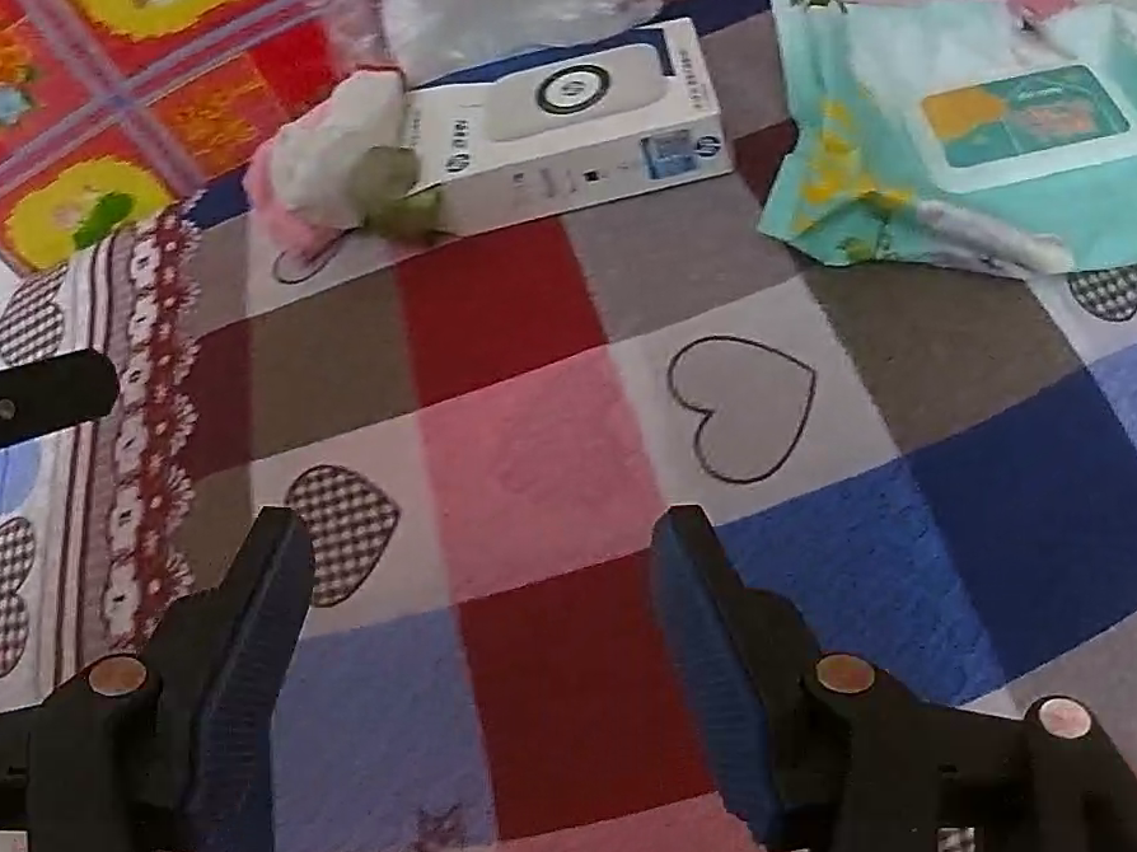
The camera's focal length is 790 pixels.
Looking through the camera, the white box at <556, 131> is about 11.9 in away.
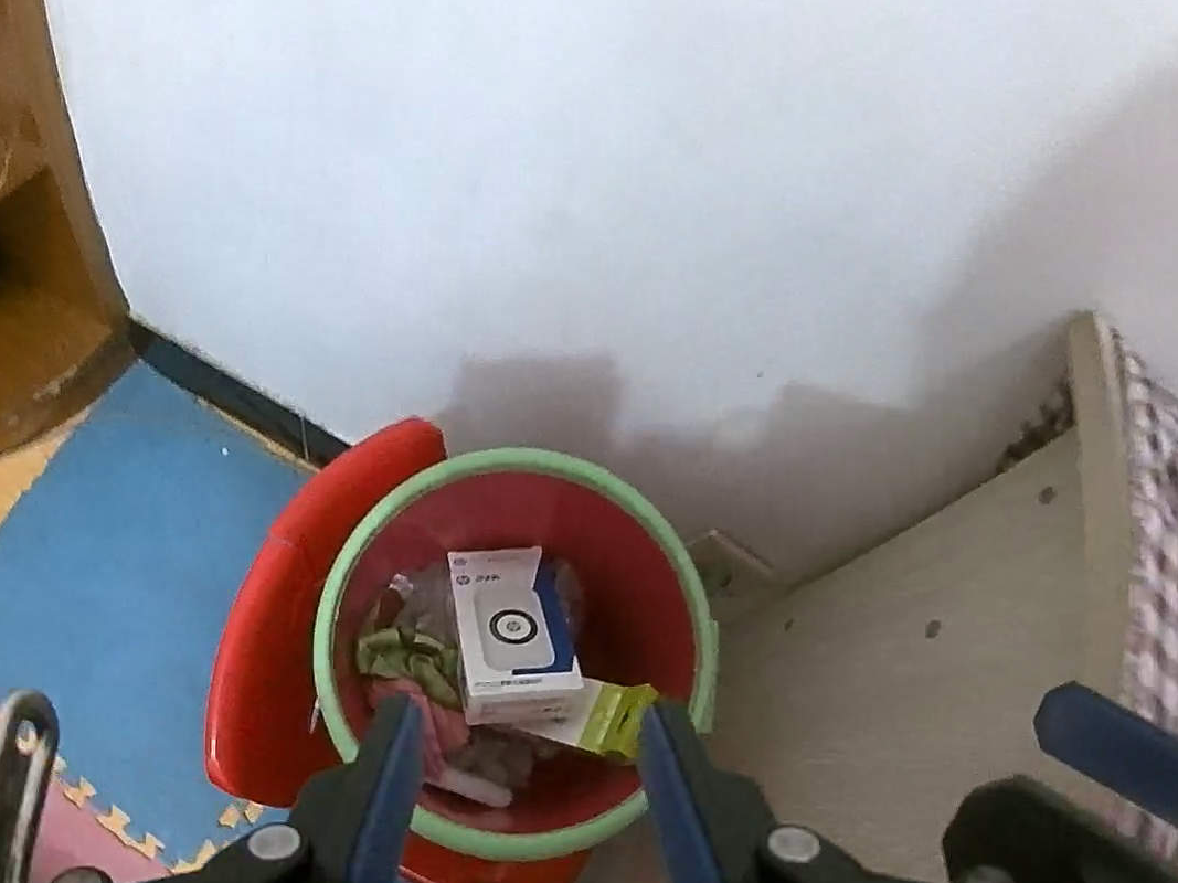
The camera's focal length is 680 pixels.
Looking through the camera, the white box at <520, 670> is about 16.6 in away.
